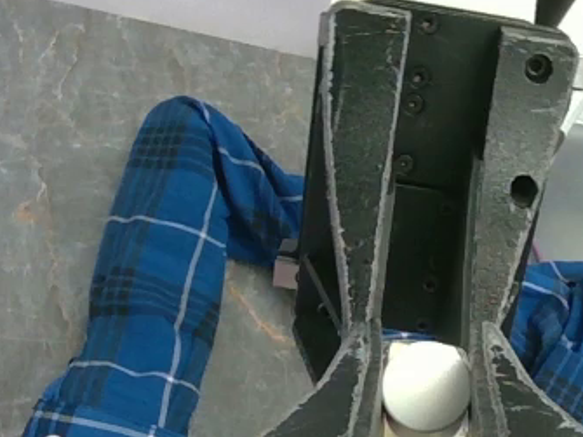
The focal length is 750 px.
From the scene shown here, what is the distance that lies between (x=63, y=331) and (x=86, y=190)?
12.7cm

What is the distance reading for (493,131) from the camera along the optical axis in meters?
0.193

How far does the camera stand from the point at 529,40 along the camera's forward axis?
0.624 ft

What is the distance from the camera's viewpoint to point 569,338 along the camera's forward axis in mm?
524

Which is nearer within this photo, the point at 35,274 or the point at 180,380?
the point at 180,380

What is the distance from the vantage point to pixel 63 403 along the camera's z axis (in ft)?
1.495

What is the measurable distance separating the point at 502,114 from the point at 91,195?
47.6 centimetres

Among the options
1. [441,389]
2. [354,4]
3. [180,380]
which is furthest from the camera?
[180,380]

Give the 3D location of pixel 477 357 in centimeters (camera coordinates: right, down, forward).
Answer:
(2.9, 2.2, 11.5)

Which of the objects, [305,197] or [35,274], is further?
[35,274]

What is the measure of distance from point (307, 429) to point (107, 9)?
0.775 metres

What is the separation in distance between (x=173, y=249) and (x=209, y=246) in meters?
0.028

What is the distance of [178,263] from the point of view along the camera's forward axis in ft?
1.793

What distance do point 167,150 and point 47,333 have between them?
15.2cm

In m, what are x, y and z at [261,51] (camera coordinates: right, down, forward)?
(-0.026, -0.167, 0.777)

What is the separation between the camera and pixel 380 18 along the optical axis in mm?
197

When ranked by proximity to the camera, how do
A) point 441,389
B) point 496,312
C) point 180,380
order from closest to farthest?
point 441,389, point 496,312, point 180,380

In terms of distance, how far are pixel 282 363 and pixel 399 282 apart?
34.4cm

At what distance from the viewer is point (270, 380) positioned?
0.543 m

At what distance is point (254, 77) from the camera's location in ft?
2.464

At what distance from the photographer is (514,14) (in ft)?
0.702

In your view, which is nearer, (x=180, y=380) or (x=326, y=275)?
(x=326, y=275)

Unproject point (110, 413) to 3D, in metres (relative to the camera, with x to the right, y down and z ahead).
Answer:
(-0.100, 0.112, 0.453)
